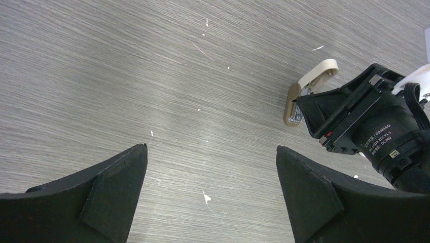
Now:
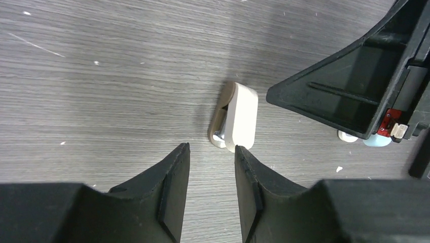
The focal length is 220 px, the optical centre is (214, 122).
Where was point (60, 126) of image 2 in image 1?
[200, 99]
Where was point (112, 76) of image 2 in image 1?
[234, 77]
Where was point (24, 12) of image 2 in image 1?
[202, 34]
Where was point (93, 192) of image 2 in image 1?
on the gripper
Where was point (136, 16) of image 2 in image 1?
[254, 47]
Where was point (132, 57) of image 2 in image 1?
[247, 69]
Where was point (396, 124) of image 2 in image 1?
moved
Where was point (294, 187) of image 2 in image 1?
on the gripper
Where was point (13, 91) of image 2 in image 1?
[184, 74]
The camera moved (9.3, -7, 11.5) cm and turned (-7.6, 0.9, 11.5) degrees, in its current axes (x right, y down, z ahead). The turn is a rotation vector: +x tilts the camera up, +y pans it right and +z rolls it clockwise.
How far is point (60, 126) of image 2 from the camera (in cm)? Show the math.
In image 1: (200, 99)
Lens distortion: small
Corrected for the turn = (200, 99) rotated by (7.6, -0.9, -11.5) degrees = (189, 73)
Shift in x = 189 − 60 = 129 px
Pixels from centre = 189 − 214 = -25 px
Depth = (focal length × move right − pixels from centre × move ahead) / shift = (220 × 9.3 − (-25) × 11.5) / 129 = (2046 − (-287.5)) / 129 = 2333.5 / 129 = 18.1 cm
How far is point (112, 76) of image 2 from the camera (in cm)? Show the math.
In image 1: (234, 77)
Lens distortion: small
Corrected for the turn = (234, 77) rotated by (7.6, -0.9, -11.5) degrees = (219, 43)
Shift in x = 219 − 112 = 107 px
Pixels from centre = 219 − 214 = 5 px
Depth = (focal length × move right − pixels from centre × move ahead) / shift = (220 × 9.3 − 5 × 11.5) / 107 = (2046 − 57.5) / 107 = 1988.5 / 107 = 18.6 cm
